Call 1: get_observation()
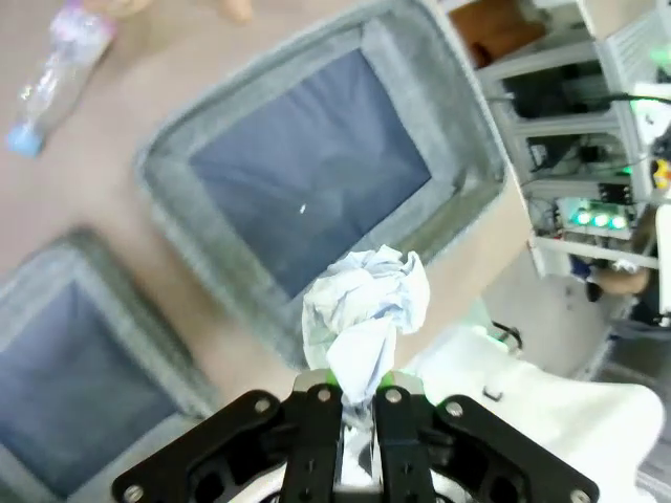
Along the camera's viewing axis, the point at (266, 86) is 31 cm out.
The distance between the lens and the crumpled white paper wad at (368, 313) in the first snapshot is 13 cm.
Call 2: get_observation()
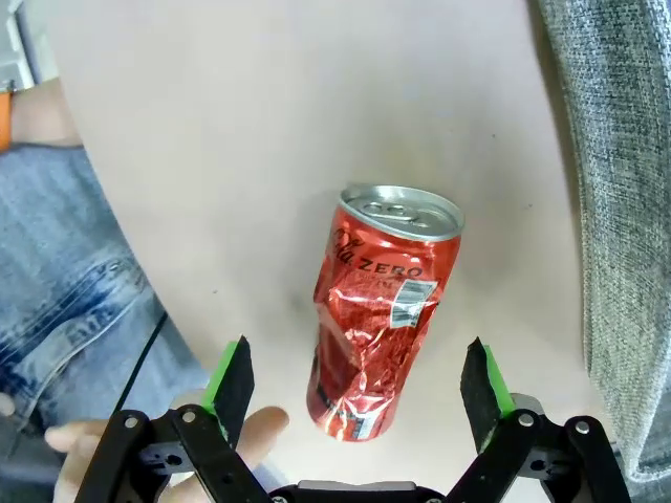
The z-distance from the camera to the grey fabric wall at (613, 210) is 11 cm.
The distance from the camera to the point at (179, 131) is 18 cm.
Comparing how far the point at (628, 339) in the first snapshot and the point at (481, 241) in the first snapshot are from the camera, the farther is the point at (628, 339) in the first snapshot.
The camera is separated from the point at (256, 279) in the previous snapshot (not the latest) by 34 cm.
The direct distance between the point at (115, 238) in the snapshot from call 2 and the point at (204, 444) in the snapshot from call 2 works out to 24 cm.
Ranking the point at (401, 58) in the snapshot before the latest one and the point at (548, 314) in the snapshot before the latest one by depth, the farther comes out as the point at (548, 314) in the snapshot before the latest one.
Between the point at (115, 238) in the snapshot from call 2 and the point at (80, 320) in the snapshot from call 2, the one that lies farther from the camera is the point at (115, 238) in the snapshot from call 2.
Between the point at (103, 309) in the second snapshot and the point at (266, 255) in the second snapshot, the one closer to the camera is the point at (266, 255) in the second snapshot.
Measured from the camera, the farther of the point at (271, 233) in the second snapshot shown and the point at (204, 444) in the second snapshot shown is the point at (271, 233) in the second snapshot shown.
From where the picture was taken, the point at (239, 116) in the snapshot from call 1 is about 31 cm away.
